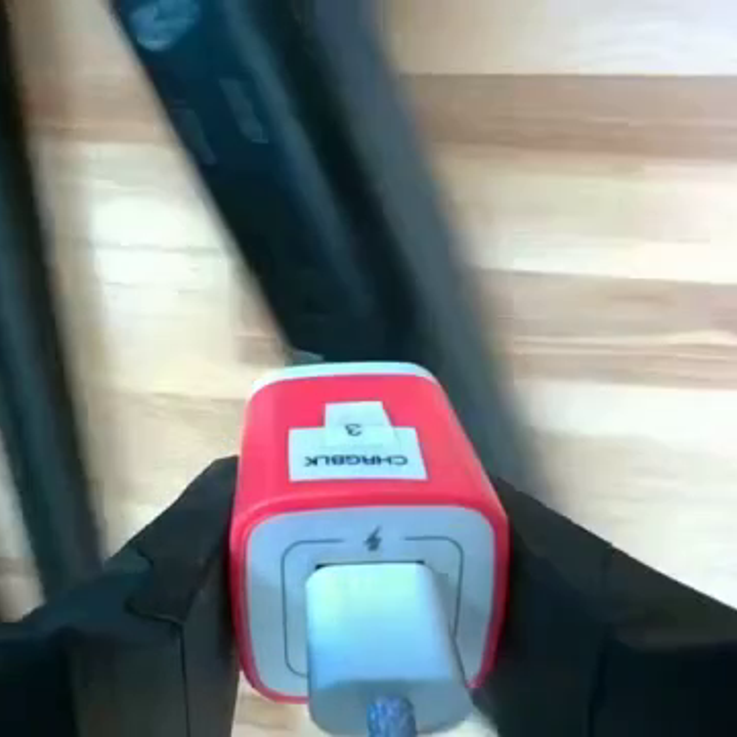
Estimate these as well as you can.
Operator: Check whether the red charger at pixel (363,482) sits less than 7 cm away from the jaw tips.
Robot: yes
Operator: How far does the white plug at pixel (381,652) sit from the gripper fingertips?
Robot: 1.6 in
